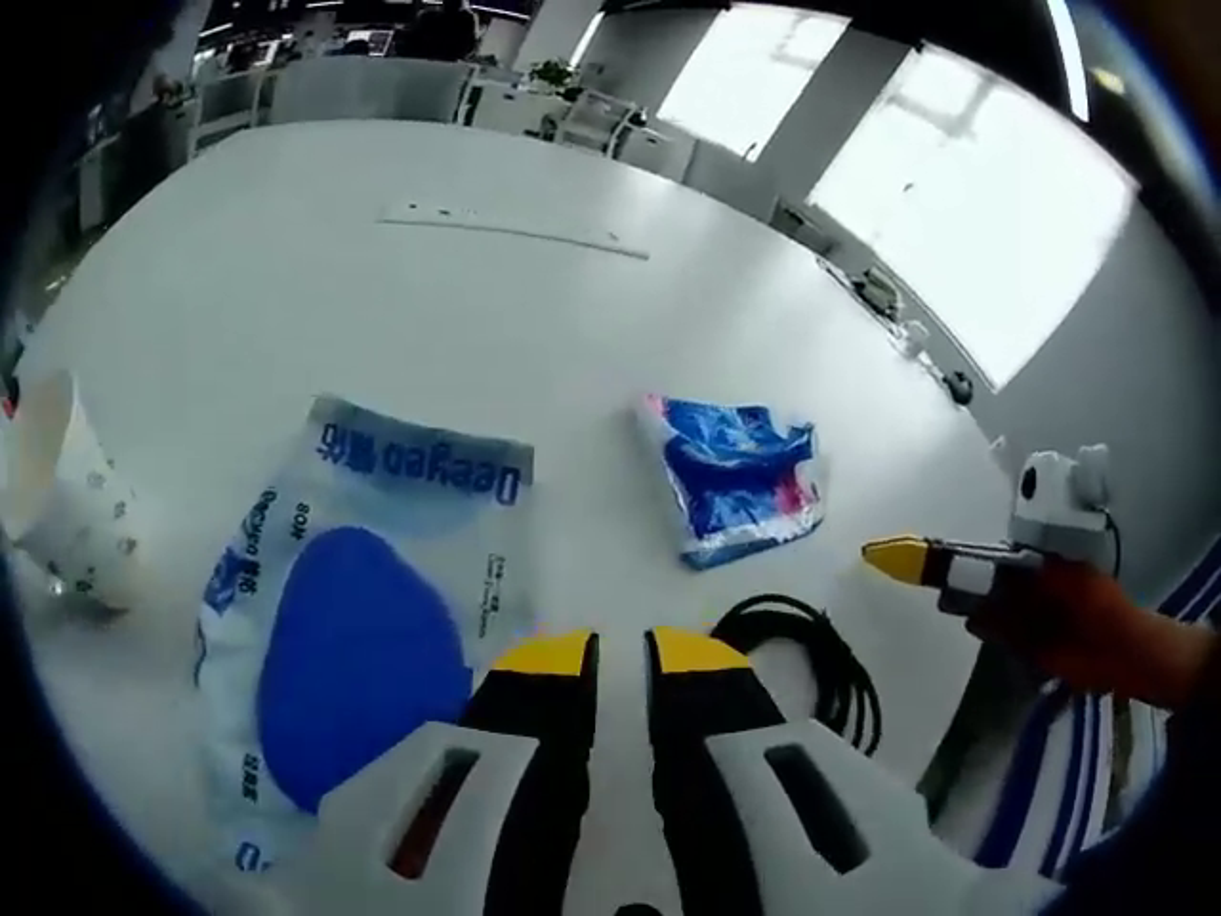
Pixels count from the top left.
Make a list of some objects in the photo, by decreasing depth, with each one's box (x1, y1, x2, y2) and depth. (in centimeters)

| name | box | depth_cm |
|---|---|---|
| white chair | [555, 90, 635, 155] | 228.2 |
| white chair | [683, 139, 778, 223] | 119.3 |
| white plastic strip | [380, 200, 651, 260] | 35.9 |
| blue and white plastic bag | [637, 395, 826, 569] | 22.6 |
| coiled black cable | [710, 593, 881, 756] | 16.5 |

